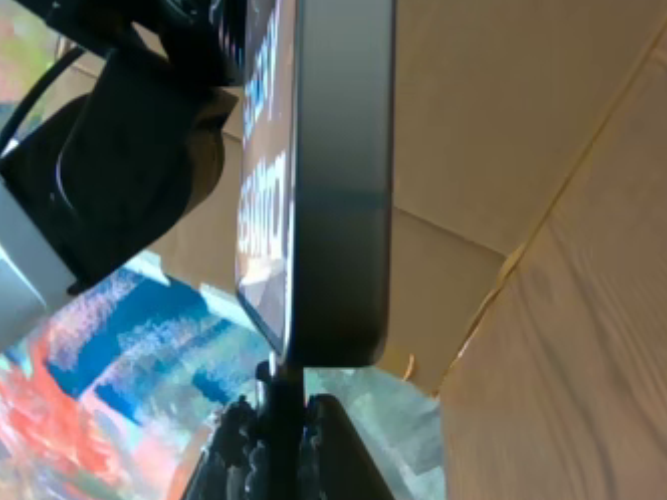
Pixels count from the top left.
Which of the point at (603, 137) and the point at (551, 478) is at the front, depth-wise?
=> the point at (551, 478)
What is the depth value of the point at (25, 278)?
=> approx. 0.234 m
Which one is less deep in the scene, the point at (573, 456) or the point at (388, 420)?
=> the point at (573, 456)
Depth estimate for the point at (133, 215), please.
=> approx. 0.226 m
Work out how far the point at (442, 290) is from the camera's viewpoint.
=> approx. 0.824 m
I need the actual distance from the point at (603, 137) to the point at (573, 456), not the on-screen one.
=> approx. 0.349 m
